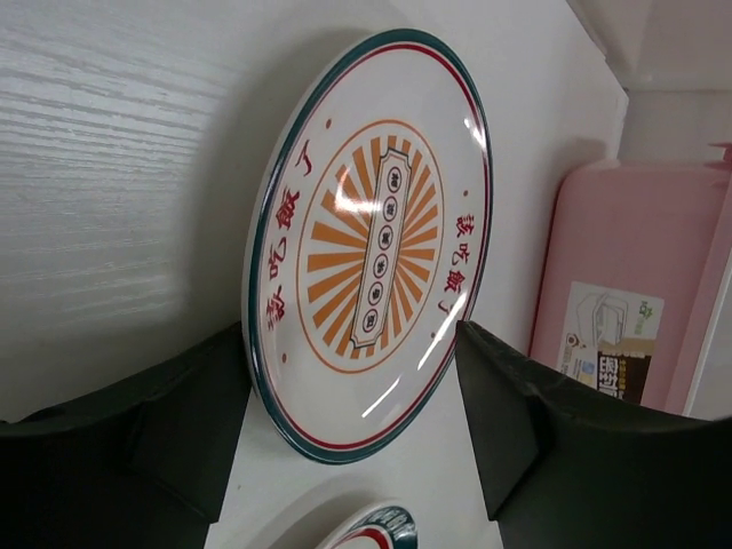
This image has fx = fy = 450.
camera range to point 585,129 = 19.3 inches
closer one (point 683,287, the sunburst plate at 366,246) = the sunburst plate at 366,246
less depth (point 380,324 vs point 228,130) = point 228,130
